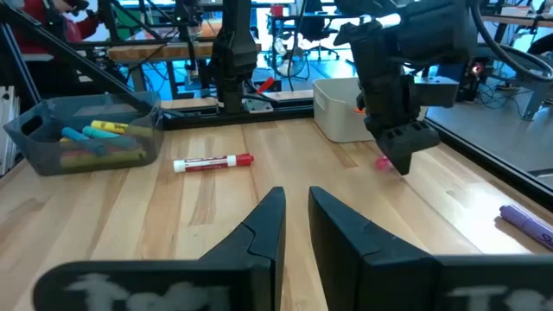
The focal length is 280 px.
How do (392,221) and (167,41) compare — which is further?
(167,41)

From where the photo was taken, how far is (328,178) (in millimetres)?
412

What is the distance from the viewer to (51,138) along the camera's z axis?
1.562 ft

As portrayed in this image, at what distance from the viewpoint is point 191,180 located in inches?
16.23

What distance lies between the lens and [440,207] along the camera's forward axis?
0.354m

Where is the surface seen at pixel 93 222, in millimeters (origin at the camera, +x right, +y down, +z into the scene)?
(-219, 84, 339)

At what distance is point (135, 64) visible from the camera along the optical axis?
1443 millimetres

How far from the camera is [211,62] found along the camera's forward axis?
53.8cm

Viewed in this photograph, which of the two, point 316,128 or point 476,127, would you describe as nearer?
point 316,128

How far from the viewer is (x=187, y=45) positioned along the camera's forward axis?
143.2cm

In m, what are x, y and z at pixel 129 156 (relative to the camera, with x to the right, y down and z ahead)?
(-0.224, 0.006, 0.432)

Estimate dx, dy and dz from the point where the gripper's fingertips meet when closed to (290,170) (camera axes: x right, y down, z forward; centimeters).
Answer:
(1.4, 0.8, 32.3)

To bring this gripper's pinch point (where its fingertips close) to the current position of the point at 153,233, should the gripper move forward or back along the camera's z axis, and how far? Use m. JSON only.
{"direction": "forward", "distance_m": 0.213}

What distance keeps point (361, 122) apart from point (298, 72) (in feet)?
10.988

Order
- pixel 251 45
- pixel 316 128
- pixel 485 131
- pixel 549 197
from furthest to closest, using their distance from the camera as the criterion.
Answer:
pixel 485 131
pixel 316 128
pixel 251 45
pixel 549 197

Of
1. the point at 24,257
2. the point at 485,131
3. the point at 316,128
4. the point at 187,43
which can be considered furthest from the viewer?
the point at 485,131

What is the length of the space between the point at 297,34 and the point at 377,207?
11.728 feet

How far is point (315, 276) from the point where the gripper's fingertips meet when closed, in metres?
0.194

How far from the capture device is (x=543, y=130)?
240.6 cm

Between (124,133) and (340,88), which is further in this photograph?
(340,88)

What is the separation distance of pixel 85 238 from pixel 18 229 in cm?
9.0

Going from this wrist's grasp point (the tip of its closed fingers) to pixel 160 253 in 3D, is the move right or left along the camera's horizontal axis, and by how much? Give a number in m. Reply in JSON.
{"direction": "left", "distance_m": 0.132}

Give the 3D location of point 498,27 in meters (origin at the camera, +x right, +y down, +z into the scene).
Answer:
(2.571, -1.442, 3.189)

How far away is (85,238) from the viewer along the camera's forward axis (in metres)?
0.317

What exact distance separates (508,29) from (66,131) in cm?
417.9

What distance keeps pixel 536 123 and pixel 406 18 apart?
10.341 feet

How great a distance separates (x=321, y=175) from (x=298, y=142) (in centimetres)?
11.3
